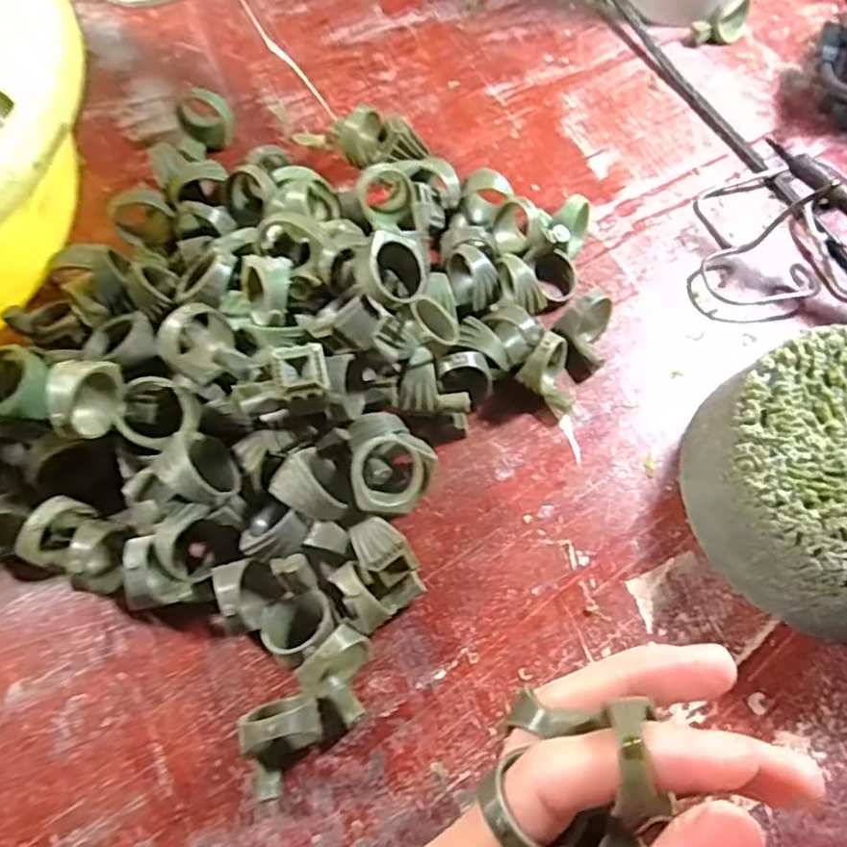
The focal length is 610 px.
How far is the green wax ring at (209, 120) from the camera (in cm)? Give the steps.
Edges: (182, 100), (231, 140)
True span ≈ 3.0 cm
Apparent span = √((231 − 182)² + (140 − 100)²) = 63 px
Distance from the camera = focal length × true span / apparent span = 610 × 3.0 / 63 = 29.0 cm
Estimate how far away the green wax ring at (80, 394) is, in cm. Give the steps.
Edges: (45, 399), (125, 399)
True span ≈ 2.5 cm
Apparent span = 125 − 45 = 80 px
Distance from the camera = focal length × true span / apparent span = 610 × 2.5 / 80 = 19.1 cm
